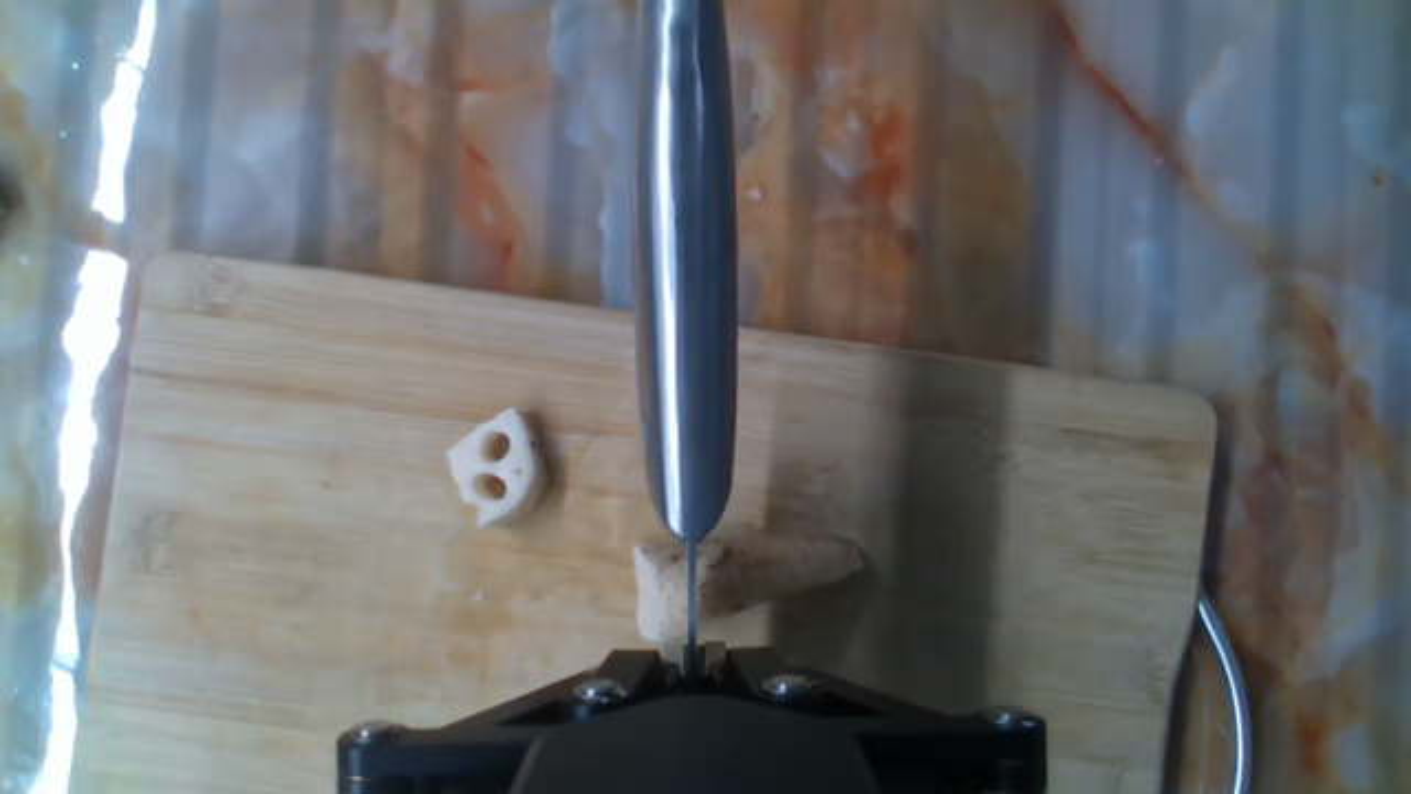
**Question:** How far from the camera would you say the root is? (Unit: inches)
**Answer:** The distance between the lens and the root is 11.8 in.

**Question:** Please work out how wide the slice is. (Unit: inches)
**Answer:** The width across the slice works out to 1.0 in.

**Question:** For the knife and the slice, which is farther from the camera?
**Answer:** Of the pair the knife and the slice, the one farther out is the slice.

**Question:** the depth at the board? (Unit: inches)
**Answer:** The board sits 12.0 in from the camera.

